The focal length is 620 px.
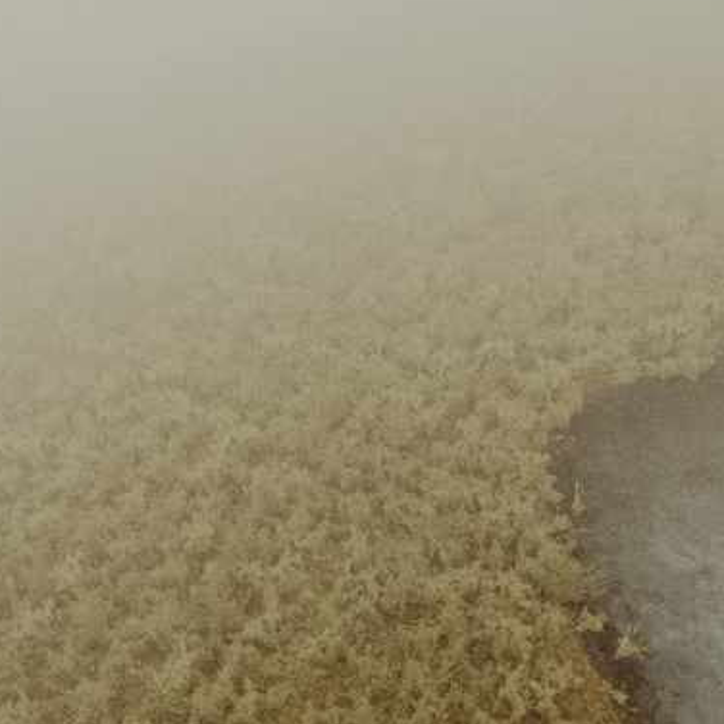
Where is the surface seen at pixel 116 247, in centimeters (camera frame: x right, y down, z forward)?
(-610, -273, 1537)

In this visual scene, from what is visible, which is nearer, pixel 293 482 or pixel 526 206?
pixel 293 482

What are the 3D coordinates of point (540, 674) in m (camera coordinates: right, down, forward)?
(1.76, 3.12, 5.87)

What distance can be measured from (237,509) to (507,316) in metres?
5.14

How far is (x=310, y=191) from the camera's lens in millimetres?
16769

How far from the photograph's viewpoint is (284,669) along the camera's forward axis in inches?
244

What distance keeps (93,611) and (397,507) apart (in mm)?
3750

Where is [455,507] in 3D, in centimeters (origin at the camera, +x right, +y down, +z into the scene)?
(118, 190, 786)

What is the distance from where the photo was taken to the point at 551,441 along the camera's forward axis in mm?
8725

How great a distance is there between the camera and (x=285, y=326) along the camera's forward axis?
37.2 feet

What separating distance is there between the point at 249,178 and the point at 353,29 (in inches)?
750

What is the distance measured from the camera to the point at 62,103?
1165 inches

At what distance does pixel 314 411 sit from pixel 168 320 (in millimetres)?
5187

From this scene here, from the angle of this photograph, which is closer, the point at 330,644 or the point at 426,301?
the point at 330,644

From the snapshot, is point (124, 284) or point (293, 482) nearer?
point (293, 482)

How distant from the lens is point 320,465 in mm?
8786

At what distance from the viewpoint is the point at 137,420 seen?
990 centimetres

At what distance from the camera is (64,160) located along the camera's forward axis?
2270 cm

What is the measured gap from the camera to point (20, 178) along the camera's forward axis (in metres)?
20.9

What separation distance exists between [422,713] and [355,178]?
1366 cm

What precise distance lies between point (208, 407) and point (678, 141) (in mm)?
12477

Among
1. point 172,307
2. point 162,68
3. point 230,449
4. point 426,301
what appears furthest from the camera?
point 162,68

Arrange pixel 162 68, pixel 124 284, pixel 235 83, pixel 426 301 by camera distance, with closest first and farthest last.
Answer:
pixel 426 301 < pixel 124 284 < pixel 235 83 < pixel 162 68
